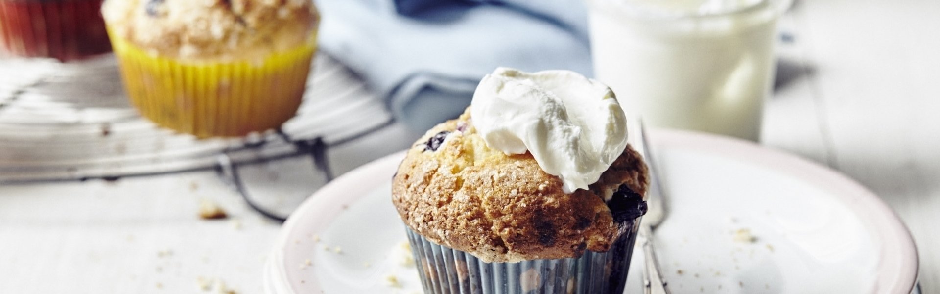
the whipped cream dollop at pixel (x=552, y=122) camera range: 36.0 cm
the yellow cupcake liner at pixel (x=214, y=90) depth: 49.6 cm
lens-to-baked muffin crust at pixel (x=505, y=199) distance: 36.1 cm
